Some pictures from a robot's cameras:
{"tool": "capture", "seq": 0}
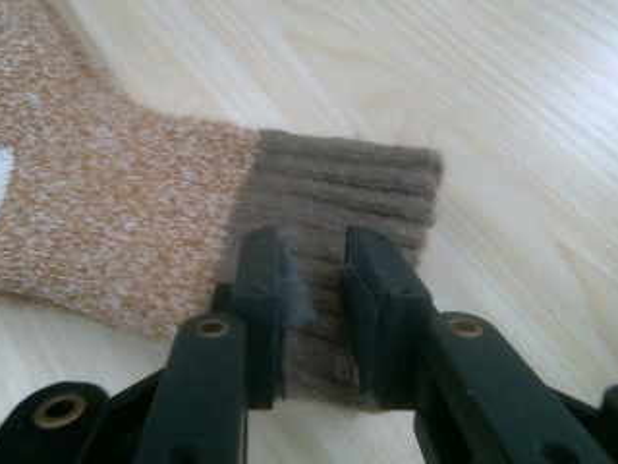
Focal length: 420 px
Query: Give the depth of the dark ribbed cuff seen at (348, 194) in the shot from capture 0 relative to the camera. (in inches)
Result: Roughly 6.2 in
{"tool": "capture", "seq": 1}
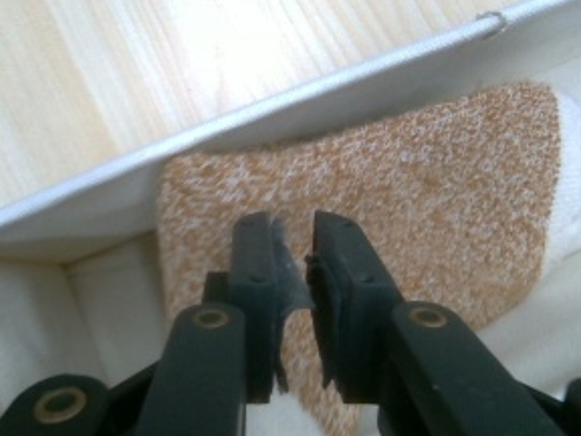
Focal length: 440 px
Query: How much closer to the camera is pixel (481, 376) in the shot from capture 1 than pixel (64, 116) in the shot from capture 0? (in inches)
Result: 4.4 in
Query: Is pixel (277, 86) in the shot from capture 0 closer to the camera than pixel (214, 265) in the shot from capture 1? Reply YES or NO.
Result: NO
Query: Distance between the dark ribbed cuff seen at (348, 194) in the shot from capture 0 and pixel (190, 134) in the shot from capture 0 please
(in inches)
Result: Roughly 2.8 in
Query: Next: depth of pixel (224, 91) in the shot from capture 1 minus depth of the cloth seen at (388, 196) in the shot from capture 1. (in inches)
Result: Roughly 2.3 in
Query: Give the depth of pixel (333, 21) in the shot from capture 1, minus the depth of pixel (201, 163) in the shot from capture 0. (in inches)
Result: 2.8 in
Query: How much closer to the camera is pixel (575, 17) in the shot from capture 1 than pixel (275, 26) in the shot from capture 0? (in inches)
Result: 1.5 in
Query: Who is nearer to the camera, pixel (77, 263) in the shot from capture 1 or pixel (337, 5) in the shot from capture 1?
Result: Pixel (77, 263) in the shot from capture 1
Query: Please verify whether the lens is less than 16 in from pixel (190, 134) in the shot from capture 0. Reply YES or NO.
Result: YES
